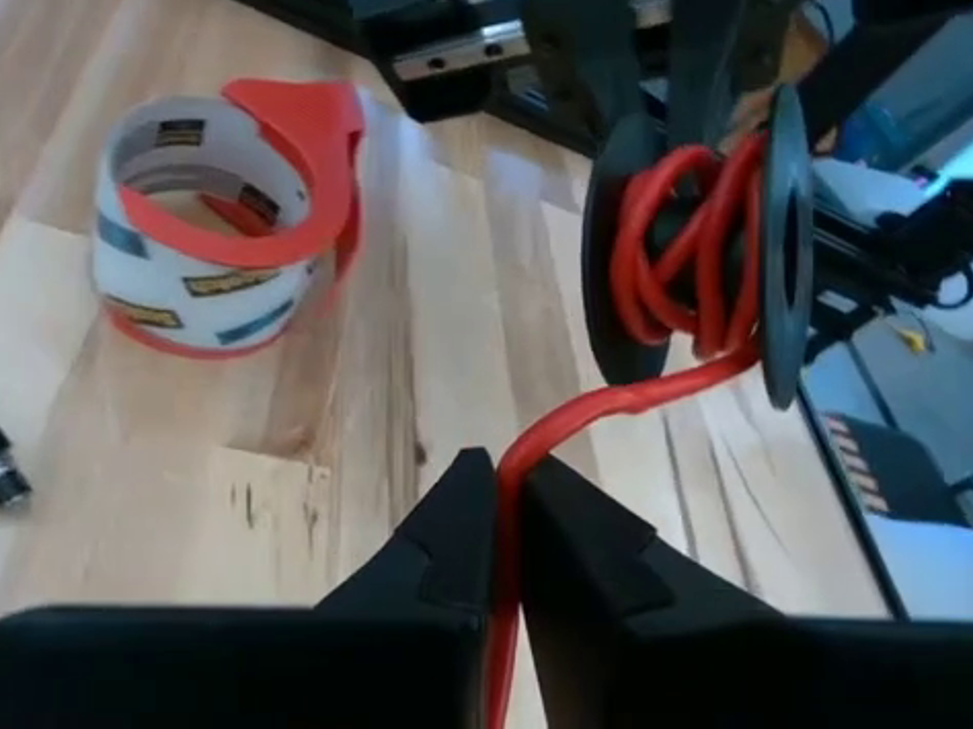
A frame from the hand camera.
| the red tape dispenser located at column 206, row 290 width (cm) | 9.6 |
